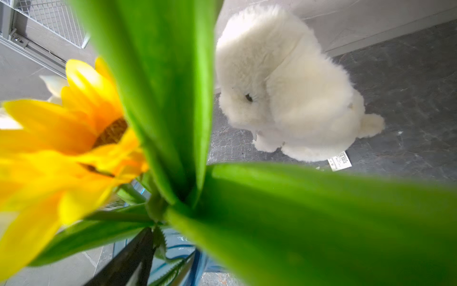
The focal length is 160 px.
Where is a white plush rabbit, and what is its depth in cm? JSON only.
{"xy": [289, 96], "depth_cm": 13.2}
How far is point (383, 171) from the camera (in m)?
0.218
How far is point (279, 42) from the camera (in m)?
0.126
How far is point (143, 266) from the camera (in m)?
0.080
